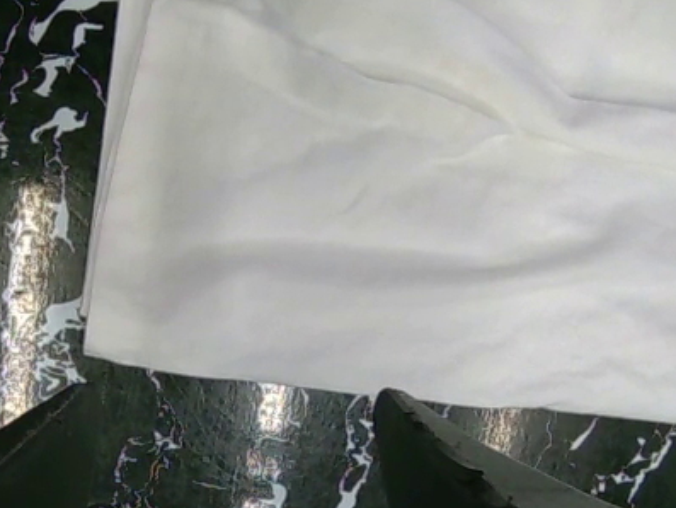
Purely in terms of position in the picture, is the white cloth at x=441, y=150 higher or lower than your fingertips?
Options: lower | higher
higher
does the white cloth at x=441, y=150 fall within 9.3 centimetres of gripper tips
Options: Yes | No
No
